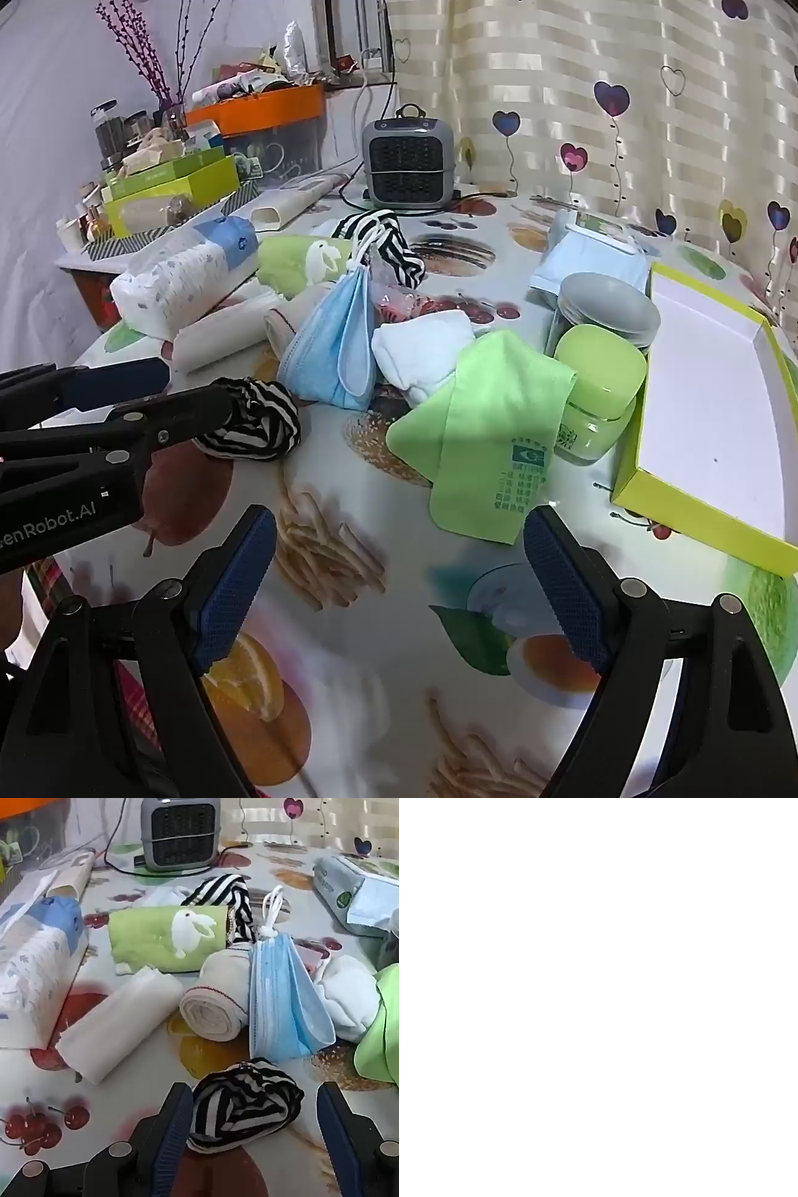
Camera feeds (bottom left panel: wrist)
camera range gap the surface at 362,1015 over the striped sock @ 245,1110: 2.5 centimetres.
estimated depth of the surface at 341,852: 58.0 centimetres.
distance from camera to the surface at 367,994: 19.0 centimetres.
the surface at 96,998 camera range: 26.1 centimetres.
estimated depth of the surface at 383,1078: 18.4 centimetres.
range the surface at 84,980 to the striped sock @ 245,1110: 19.6 centimetres.
